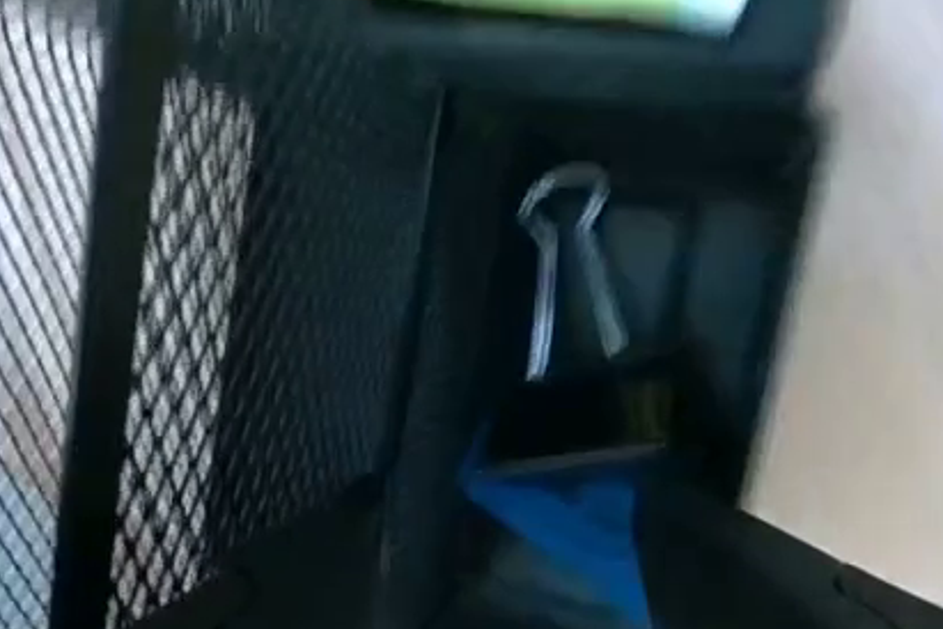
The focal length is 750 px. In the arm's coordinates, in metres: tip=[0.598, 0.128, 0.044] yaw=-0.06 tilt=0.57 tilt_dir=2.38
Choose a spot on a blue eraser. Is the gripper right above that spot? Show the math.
Blue eraser: pixel (565, 517)
Going straight down, the gripper lands at: (562, 490)
Error right in the picture ≈ 0.000 m
Error up in the picture ≈ -0.004 m
Picture right, in the arm's axes = (cos(yaw), sin(yaw)) = (cos(-0.06), sin(-0.06)) = (0.998, -0.060)
Picture up, in the arm's axes = (-sin(yaw), cos(yaw)) = (0.060, 0.998)
Move = error right × picture right + error up × picture up = 0.000 × (0.998, -0.060) + (-0.004) × (0.060, 0.998) = (0.000, -0.004) m
New position = tip + move = (0.598, 0.128) + (0.000, -0.004) = (0.598, 0.124) m
Distance to move = √(0.000² + (-0.004)²) = 0.004 m
Lined up (within 0.02 m)? 0.004 < 0.02, so yes
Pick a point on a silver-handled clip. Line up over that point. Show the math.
Silver-handled clip: pixel (565, 269)
Going straight down, the gripper lands at: (562, 490)
Error right in the picture ≈ -0.001 m
Error up in the picture ≈ 0.039 m
Picture right, in the arm's axes = (cos(yaw), sin(yaw)) = (cos(-0.06), sin(-0.06)) = (0.998, -0.060)
Picture up, in the arm's axes = (-sin(yaw), cos(yaw)) = (0.060, 0.998)
Move = error right × picture right + error up × picture up = -0.001 × (0.998, -0.060) + 0.039 × (0.060, 0.998) = (0.001, 0.039) m
New position = tip + move = (0.598, 0.128) + (0.001, 0.039) = (0.599, 0.167) m
Distance to move = √(0.001² + 0.039²) = 0.039 m
Lined up to begin with (within 0.02 m)? 0.039 ≥ 0.02, so no
